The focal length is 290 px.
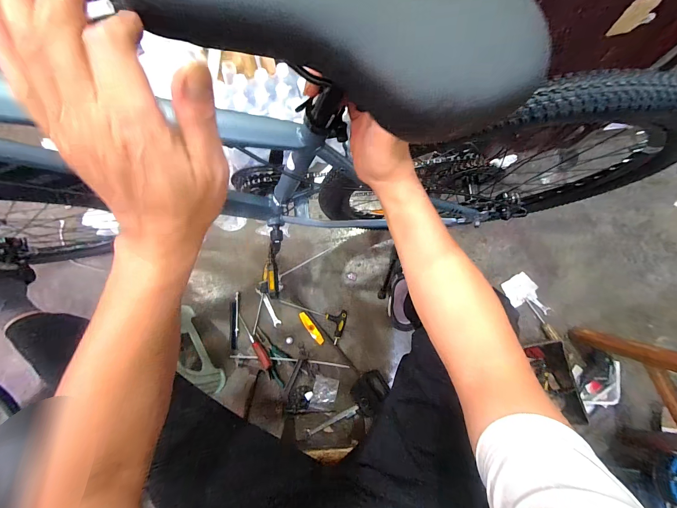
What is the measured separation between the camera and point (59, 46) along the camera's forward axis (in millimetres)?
150

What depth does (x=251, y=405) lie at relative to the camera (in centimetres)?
80.9

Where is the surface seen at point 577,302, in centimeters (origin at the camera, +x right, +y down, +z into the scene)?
(75.4, 15.3, 93.0)

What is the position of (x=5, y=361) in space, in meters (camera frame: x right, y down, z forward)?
(-1.019, 0.326, 0.899)

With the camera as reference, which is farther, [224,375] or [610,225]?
[610,225]

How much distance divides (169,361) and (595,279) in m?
1.176

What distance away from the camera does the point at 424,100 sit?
18.3 centimetres

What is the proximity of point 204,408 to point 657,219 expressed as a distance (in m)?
1.414

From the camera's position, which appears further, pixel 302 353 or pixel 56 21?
pixel 302 353

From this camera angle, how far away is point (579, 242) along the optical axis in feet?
3.100

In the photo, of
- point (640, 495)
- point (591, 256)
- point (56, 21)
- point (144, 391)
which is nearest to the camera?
point (56, 21)

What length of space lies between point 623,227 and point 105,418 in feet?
4.395

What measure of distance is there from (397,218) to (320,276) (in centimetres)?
64.4

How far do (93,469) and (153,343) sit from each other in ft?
0.343

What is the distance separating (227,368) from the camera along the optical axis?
0.850 meters

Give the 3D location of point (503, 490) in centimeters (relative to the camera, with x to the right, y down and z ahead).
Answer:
(13.1, 18.9, 23.6)

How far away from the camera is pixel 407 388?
0.439 meters

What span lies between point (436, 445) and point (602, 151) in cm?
66.8

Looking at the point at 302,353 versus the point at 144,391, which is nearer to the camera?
the point at 144,391

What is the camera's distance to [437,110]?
18.6cm

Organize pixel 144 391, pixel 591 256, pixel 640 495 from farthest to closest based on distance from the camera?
pixel 591 256, pixel 640 495, pixel 144 391

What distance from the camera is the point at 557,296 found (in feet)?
3.065

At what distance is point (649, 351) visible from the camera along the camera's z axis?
0.688 m
